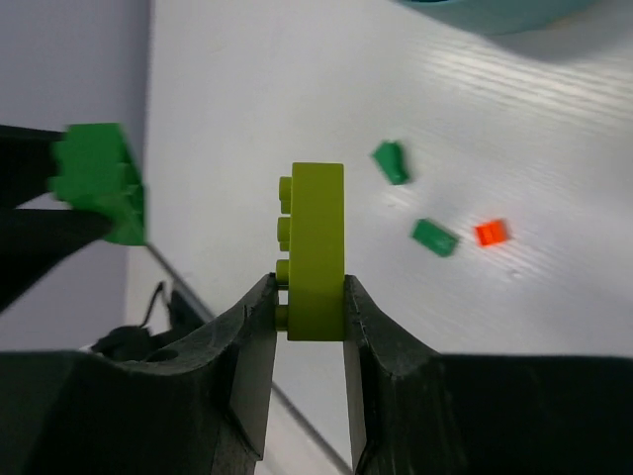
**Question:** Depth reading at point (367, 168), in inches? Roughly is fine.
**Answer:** 13in

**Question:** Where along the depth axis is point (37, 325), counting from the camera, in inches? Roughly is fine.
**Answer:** 28in

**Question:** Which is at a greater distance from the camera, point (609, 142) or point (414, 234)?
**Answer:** Point (414, 234)

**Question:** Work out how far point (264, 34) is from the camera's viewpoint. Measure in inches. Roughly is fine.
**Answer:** 16in

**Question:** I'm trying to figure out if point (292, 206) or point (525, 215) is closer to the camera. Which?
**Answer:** Point (292, 206)

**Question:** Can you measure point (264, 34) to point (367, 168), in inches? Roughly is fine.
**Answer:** 8in

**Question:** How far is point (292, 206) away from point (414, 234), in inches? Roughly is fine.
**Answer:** 7in

